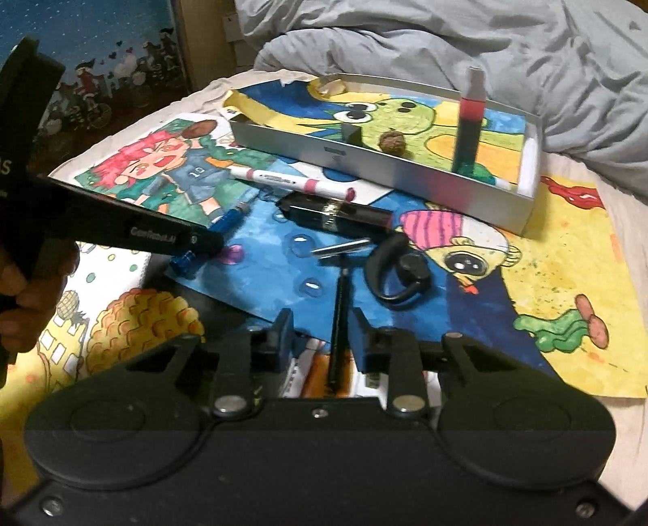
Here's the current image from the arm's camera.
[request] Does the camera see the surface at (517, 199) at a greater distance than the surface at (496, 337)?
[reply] Yep
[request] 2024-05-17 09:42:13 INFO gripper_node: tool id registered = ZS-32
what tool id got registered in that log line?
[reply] the registered tool id is ZS-32.
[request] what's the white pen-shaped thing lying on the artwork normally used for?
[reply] drawing or writing
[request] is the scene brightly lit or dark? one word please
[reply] bright
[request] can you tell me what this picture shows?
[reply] a black gripper is over a bed covered with colorful cartoon paintings, with markers, a shallow box and other small items on top, and a hand holding a black device at the left.
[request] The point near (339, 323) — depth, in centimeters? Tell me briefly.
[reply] 15.1 cm from the camera.
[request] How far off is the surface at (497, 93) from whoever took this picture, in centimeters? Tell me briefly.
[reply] Maybe 34.2 cm.
